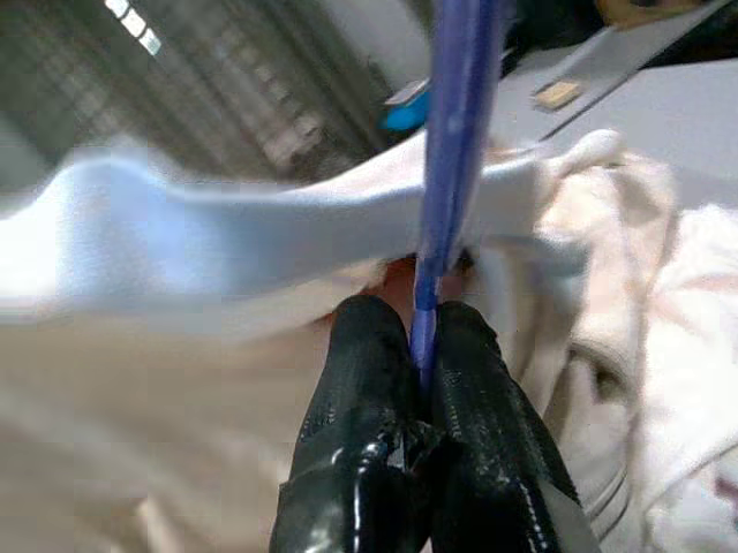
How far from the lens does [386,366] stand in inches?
2.70

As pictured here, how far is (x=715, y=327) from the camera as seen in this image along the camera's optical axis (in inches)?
8.24

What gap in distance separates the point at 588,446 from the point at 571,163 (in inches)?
9.08

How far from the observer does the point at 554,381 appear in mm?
184

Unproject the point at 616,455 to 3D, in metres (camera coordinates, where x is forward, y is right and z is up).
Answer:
(0.170, 0.090, -0.067)

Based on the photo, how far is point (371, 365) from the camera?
2.68 inches

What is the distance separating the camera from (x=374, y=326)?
7.7cm

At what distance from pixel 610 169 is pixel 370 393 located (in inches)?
12.97

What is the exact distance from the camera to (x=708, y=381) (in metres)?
0.19

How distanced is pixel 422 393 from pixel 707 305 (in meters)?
0.21

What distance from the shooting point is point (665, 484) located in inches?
6.83

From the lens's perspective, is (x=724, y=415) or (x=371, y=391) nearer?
(x=371, y=391)

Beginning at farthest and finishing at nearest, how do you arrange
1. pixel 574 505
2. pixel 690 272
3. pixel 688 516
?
pixel 690 272
pixel 688 516
pixel 574 505

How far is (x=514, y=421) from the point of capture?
0.205 feet

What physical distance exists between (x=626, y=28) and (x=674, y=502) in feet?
2.97

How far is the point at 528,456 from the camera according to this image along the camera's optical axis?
2.32 inches

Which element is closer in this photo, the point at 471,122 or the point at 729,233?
the point at 471,122

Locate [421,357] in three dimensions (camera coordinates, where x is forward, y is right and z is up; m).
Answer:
(0.076, 0.009, -0.014)

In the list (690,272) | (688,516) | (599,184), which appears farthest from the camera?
(599,184)

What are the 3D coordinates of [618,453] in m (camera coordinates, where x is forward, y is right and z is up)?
(0.170, 0.091, -0.066)

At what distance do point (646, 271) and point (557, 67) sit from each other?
2.616 ft

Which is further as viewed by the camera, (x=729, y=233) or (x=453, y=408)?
(x=729, y=233)
